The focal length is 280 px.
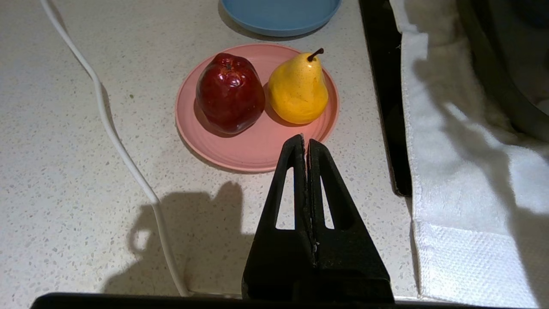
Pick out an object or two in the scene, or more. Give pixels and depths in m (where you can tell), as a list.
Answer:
- white cable (118, 143)
- white towel (463, 192): 0.294 m

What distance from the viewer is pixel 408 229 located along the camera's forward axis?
28.5cm

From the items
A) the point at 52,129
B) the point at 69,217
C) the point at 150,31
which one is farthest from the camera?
the point at 150,31

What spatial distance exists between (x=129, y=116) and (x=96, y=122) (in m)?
0.038

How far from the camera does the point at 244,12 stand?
1.459ft

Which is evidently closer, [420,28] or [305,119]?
[305,119]

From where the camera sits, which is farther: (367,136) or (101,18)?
(101,18)

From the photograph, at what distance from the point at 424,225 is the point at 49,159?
40.7cm

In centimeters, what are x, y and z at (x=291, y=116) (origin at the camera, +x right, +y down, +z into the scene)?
(1.9, -4.8, 30.8)

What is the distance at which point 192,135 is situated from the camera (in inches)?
12.35

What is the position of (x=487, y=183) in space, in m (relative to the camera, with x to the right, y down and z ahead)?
(0.229, 0.026, 0.297)

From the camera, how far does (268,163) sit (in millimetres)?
304

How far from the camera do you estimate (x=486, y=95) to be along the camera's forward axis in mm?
355

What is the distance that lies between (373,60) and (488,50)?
134mm

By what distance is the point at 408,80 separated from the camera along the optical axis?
0.375m

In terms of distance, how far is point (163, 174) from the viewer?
0.998ft

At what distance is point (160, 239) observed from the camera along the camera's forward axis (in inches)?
10.63

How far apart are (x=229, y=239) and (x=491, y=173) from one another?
289 millimetres
